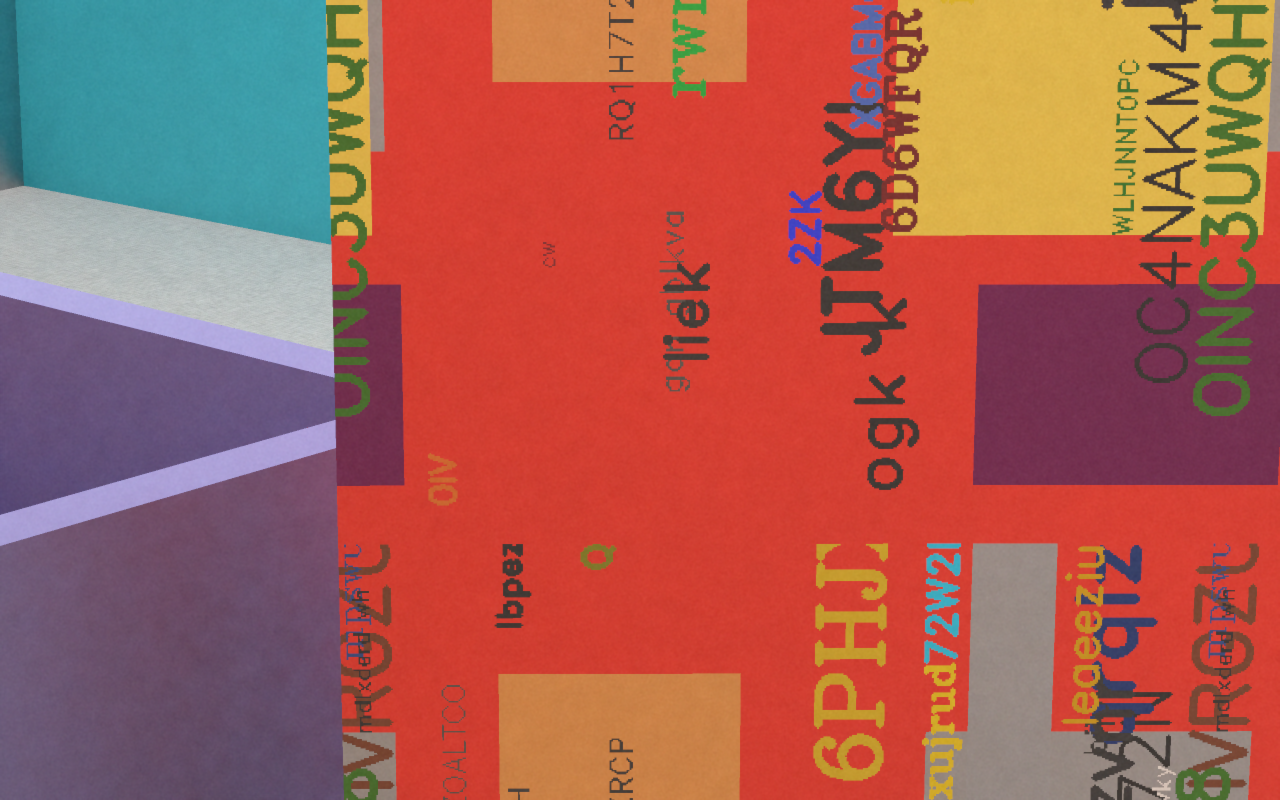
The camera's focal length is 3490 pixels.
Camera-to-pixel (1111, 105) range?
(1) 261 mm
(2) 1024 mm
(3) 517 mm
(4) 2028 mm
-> 3
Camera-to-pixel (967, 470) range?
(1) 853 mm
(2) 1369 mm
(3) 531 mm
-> 3
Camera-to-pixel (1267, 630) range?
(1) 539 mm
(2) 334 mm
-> 1
